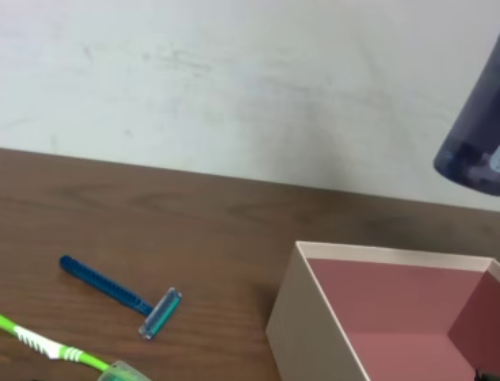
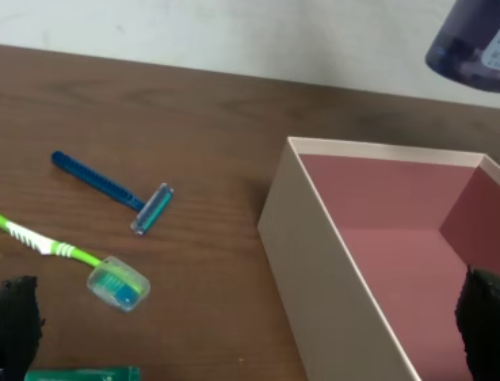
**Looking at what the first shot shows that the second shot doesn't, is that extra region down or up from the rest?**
up

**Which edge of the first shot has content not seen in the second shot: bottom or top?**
top

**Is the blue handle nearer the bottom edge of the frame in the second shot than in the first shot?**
no

